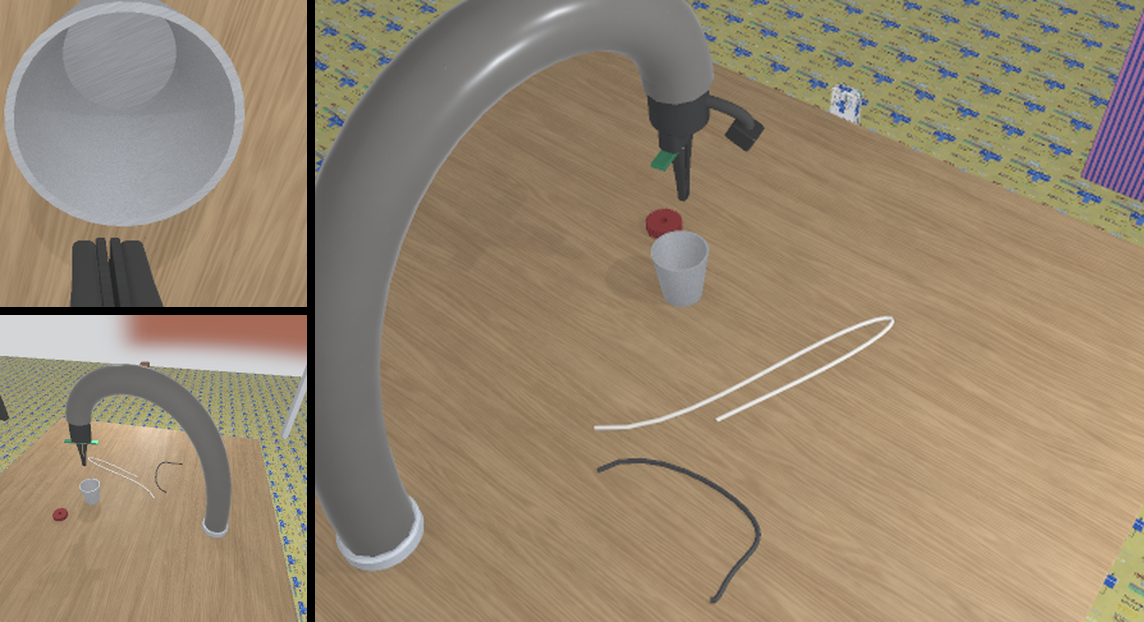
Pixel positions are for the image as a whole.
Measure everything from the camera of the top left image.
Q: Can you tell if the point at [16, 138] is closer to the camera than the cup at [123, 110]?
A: yep
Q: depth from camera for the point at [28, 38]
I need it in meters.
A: 0.286 m
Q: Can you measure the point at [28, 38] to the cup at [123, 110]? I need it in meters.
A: 0.051 m
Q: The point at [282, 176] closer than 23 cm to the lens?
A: nope
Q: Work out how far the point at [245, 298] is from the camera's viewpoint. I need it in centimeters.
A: 35.0 cm
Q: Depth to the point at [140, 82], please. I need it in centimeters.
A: 29.4 cm
